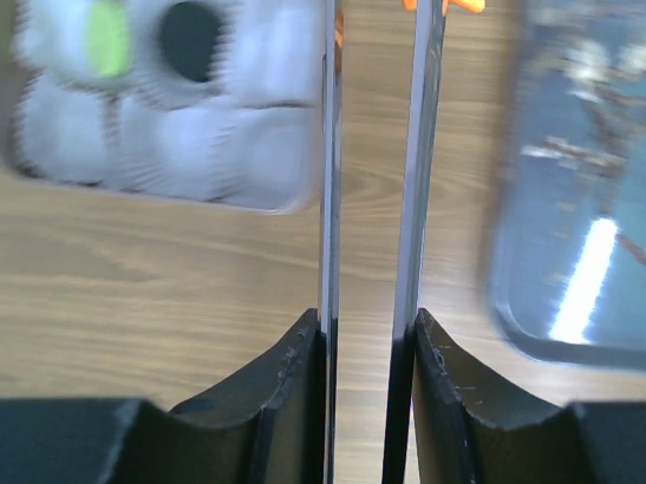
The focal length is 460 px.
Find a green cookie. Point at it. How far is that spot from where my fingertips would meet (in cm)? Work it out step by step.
Where the fingertips would meet: pixel (366, 319), depth ~ 14.9 cm
Green cookie: pixel (106, 19), depth ~ 26.7 cm
Forward = object depth - fingertip depth = 26.7 - 14.9 = 11.8 cm
Right of the fingertips ~ -15.3 cm
Down from the fingertips ~ -16.1 cm
Total distance = sqrt(forward**2 + right**2 + down**2) = sqrt(11.8**2 + (-15.3)**2 + (-16.1)**2) = 25.2 cm
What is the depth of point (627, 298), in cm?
29.7
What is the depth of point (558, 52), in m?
0.276
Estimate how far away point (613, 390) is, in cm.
31.3
